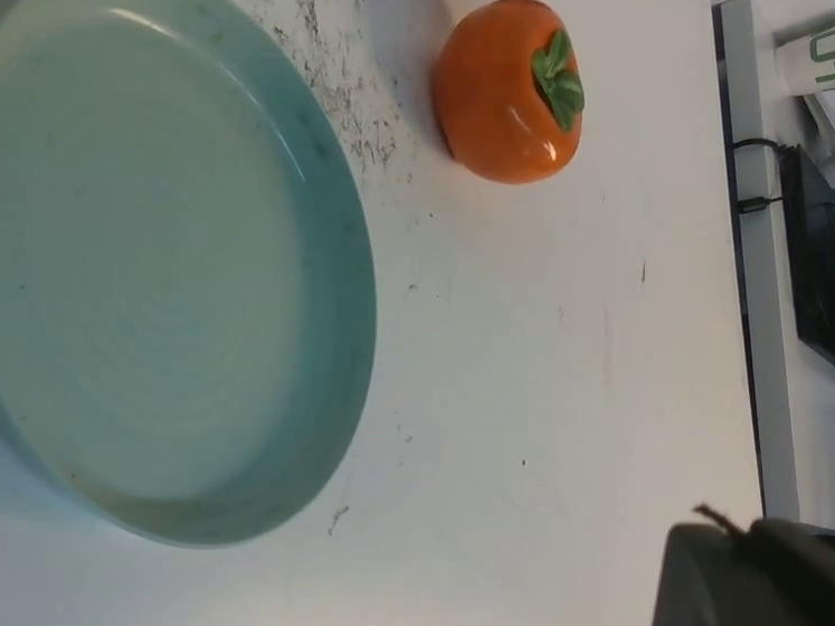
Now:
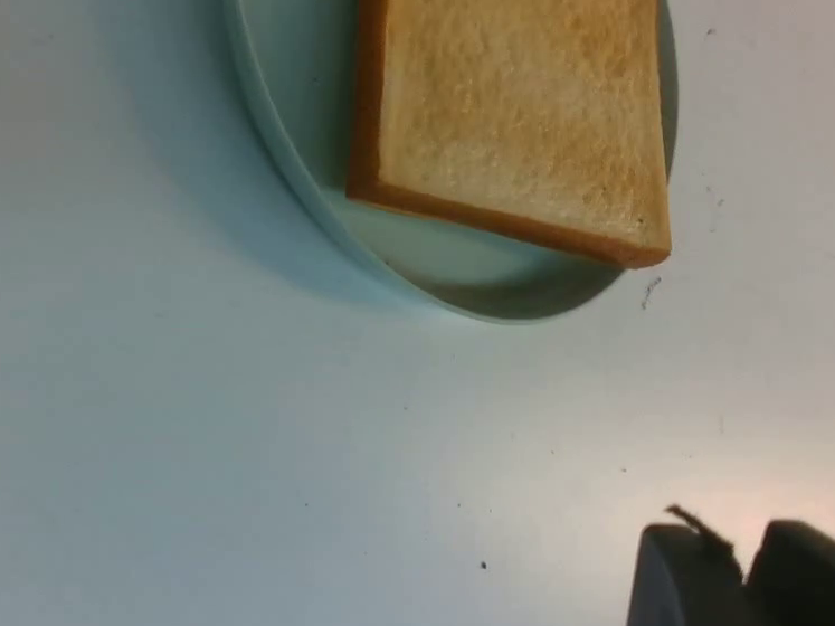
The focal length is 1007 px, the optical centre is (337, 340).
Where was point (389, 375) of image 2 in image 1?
[62, 594]
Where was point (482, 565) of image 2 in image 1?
out of view
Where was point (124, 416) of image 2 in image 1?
out of view
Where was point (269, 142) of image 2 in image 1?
out of view
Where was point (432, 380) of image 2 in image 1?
[107, 601]
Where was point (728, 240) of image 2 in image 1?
[412, 476]
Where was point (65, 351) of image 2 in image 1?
out of view
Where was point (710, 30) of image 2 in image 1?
[411, 286]
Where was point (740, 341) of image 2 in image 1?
[415, 572]
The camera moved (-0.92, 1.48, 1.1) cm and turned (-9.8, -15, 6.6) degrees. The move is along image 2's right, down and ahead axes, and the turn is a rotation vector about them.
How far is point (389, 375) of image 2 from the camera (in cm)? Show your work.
Match in image 1: (62, 594)
Lens distortion: small
Without the rotation = (62, 594) rotated by (9.8, 15, -6.6) degrees = (355, 424)
Parallax in y = 424 - 375 = 49 px
Pixels from centre = 424 - 340 = 84 px
Depth = (focal length * move down - pixels from centre * move ahead) / parallax = (1007 * 1.48 - 84 * 1.1) / 49 = (1490.36 - 92.4) / 49 = 1397.96 / 49 = 28.5 cm
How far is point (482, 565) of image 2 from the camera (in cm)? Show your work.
Match in image 1: out of view, so can't triangulate
Depth ~ 30.8 cm
